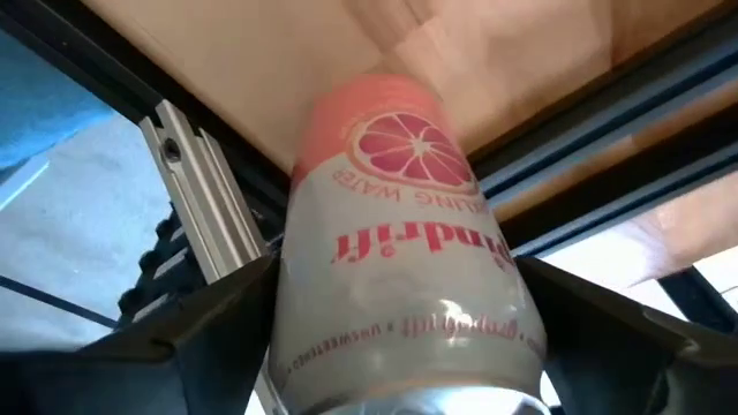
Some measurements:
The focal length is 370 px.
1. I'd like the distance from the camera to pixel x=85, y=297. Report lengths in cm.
118.6 cm from the camera.
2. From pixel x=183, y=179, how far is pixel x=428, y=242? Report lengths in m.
They're about 0.109 m apart.
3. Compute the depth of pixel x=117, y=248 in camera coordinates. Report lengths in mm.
It's roughly 1035 mm from the lens.
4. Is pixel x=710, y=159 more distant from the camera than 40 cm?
No
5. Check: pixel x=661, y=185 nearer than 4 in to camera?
No
